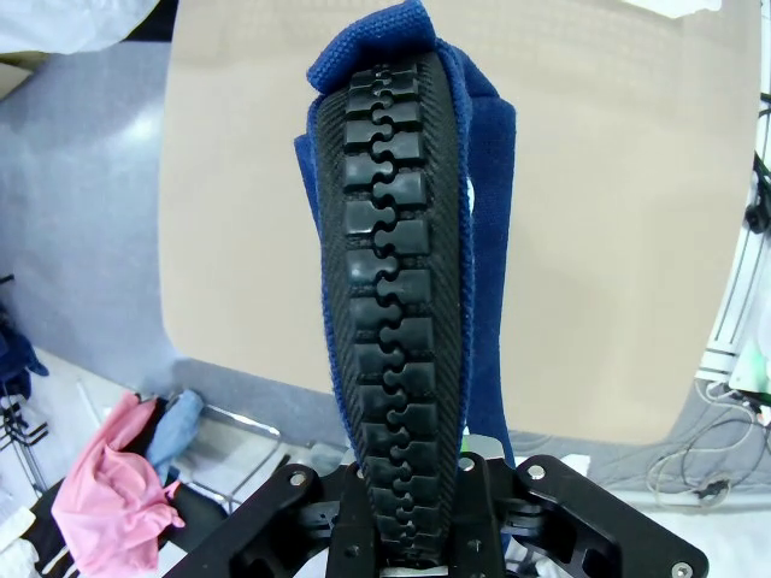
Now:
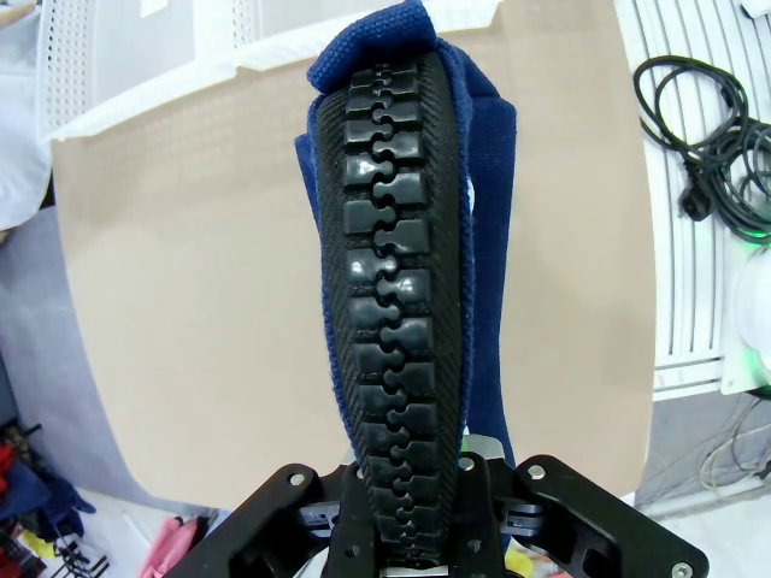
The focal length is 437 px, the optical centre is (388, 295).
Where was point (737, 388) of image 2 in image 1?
[742, 385]
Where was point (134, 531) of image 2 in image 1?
[83, 402]
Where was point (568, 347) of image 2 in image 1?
[657, 293]
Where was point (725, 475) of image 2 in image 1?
[670, 483]
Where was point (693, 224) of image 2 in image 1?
[748, 234]
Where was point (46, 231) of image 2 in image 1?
[73, 79]
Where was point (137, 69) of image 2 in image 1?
out of view
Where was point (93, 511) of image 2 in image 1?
[46, 374]
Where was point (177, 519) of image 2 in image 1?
[136, 396]
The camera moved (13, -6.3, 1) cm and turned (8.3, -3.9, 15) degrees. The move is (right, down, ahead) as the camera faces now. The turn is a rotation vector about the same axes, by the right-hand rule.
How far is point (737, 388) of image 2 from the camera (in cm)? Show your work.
Same point in image 1: (742, 385)
Lens distortion: too large to triangulate
Depth: about 42.1 cm
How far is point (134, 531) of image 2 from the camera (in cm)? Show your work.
Same point in image 1: (83, 402)
Lens distortion: too large to triangulate
Depth: about 194.2 cm
